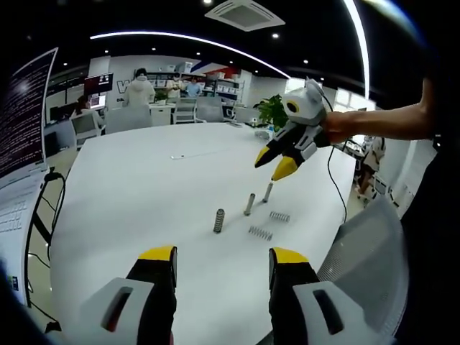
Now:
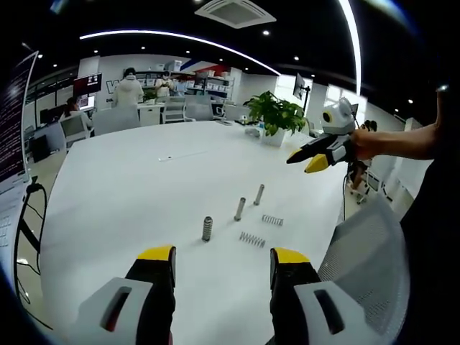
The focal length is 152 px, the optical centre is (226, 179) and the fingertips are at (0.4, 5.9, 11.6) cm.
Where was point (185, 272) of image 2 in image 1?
[194, 264]
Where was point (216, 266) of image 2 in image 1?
[226, 256]
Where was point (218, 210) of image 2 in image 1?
[229, 204]
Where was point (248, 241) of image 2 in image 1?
[256, 234]
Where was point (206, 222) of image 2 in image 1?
[219, 214]
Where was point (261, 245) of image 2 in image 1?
[269, 238]
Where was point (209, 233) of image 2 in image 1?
[221, 225]
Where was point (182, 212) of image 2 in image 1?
[194, 206]
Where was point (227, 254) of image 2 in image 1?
[236, 245]
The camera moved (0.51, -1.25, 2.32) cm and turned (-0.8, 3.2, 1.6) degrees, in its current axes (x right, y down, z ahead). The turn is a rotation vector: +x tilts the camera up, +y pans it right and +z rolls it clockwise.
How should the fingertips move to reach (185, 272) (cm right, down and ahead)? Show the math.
Match in image 1: (194, 264)
Lens distortion: too large to triangulate
Estimated depth ≈ 20.8 cm
Right of the camera ≈ -6.7 cm
Down from the camera ≈ 15.2 cm
Offset = (right, down, depth) - fingertips = (-6.7, 15.2, 20.8) - (0.4, 5.9, 11.6) = (-7.1, 9.3, 9.2) cm
Between the fingers? no
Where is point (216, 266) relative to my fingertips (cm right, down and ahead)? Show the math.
Match in image 1: (226, 256)
Lens distortion: too large to triangulate
Estimated depth ≈ 22.9 cm
Right of the camera ≈ -1.6 cm
Down from the camera ≈ 14.8 cm
Offset = (right, down, depth) - fingertips = (-1.6, 14.8, 22.9) - (0.4, 5.9, 11.6) = (-2.0, 8.9, 11.3) cm
Between the fingers? no
